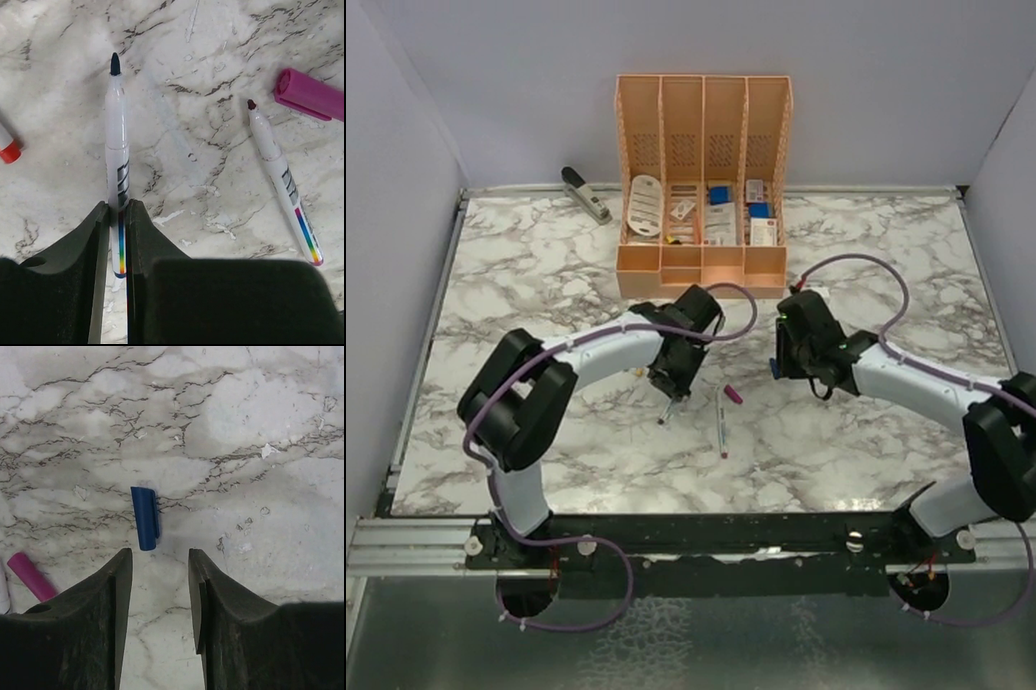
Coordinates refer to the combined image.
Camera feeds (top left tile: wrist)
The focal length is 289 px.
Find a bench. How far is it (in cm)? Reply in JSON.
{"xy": [42, 50], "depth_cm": 11.2}
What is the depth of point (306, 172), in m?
0.153
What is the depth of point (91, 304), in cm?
7.7
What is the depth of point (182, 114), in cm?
13.0
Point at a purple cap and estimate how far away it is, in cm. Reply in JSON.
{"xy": [318, 98], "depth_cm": 11.8}
